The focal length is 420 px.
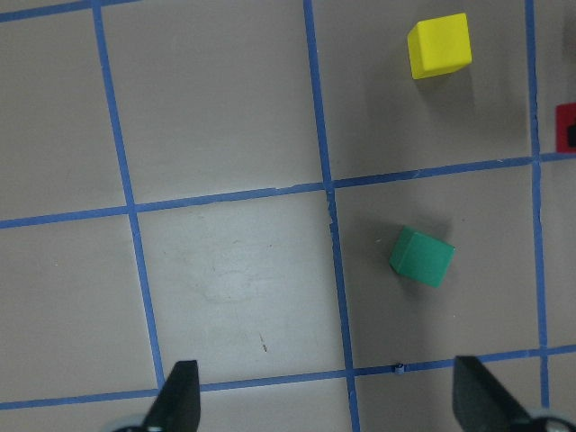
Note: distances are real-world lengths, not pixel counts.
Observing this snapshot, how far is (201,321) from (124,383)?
0.434 feet

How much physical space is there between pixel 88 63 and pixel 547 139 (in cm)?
53.8

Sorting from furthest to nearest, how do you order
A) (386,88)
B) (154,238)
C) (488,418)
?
(154,238), (386,88), (488,418)

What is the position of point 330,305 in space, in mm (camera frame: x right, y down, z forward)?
(50, 108, 515)

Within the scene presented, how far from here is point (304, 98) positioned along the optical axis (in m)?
0.48

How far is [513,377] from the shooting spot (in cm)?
52.1

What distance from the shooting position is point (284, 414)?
1.760 feet

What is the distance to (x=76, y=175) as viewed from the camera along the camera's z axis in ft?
1.64

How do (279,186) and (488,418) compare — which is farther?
(279,186)

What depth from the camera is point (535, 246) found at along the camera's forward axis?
0.50 metres

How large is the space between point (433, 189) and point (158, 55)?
354mm

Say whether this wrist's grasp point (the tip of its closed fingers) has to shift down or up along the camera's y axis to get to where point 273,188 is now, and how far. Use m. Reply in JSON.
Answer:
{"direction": "up", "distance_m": 0.092}

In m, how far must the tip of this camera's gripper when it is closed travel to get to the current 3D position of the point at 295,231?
0.34

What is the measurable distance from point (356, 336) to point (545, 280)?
0.24 meters

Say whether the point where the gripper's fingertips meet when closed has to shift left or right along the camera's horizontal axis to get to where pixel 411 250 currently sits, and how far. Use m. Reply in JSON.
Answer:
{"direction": "right", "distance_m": 0.118}

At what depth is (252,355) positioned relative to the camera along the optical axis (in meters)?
0.53

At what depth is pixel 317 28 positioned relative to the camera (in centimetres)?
47.0

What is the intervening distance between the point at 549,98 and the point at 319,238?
0.31 m

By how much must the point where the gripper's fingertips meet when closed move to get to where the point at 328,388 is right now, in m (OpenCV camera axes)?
(0.036, 0.159, 0.369)

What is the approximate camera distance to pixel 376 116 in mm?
482

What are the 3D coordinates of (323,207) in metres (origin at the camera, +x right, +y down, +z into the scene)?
(0.040, -0.012, 0.498)

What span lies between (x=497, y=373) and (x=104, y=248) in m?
0.51

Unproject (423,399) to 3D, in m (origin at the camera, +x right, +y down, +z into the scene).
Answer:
(0.168, 0.230, 0.528)

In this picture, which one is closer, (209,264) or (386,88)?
(386,88)

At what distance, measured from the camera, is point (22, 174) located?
19.76 inches

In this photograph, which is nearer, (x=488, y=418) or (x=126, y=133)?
(x=488, y=418)

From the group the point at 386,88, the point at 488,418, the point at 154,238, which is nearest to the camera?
the point at 488,418
